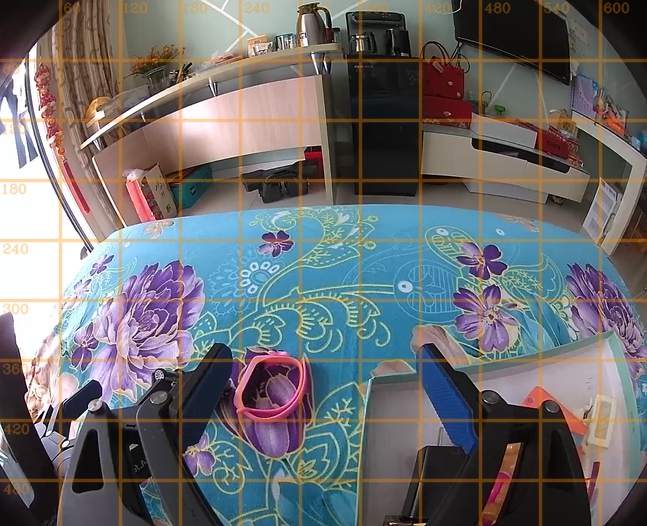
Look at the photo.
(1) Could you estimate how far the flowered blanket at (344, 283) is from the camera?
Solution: 24.4 centimeters.
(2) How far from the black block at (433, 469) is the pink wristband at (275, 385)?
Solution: 13.6 centimeters.
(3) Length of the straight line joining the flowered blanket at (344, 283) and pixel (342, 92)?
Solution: 126.5 centimeters.
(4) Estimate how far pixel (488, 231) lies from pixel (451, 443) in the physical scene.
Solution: 26.1 centimeters.
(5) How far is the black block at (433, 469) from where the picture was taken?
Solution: 10.4 centimeters.
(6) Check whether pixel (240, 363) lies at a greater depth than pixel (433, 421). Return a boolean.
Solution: True
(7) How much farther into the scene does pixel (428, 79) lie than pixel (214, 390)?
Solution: 78.2 centimeters.
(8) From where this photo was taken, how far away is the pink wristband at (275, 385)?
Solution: 18.7 centimeters.
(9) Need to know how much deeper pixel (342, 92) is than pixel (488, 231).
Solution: 76.1 centimeters.
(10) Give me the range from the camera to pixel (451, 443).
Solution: 13.2 centimeters.
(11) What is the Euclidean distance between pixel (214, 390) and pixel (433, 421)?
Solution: 15.1 centimeters.
